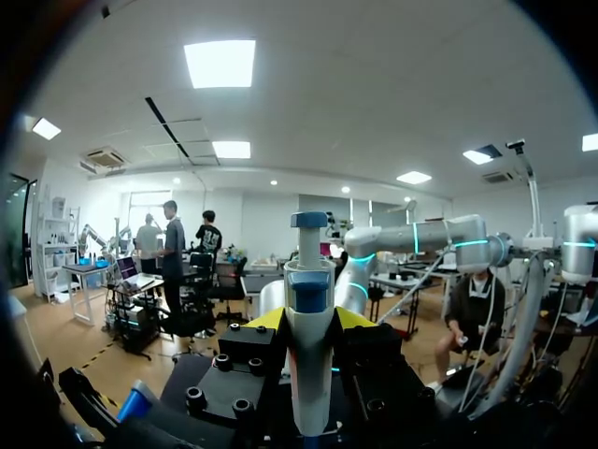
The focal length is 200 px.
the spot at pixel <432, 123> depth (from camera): 1.85 m.
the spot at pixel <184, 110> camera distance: 1.60 m.
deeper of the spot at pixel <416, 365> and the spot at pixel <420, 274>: The spot at pixel <420, 274>.
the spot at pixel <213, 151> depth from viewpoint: 2.80 m.
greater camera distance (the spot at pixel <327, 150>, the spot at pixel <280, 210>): The spot at pixel <280, 210>.
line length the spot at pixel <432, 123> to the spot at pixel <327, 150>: 1.69 m.
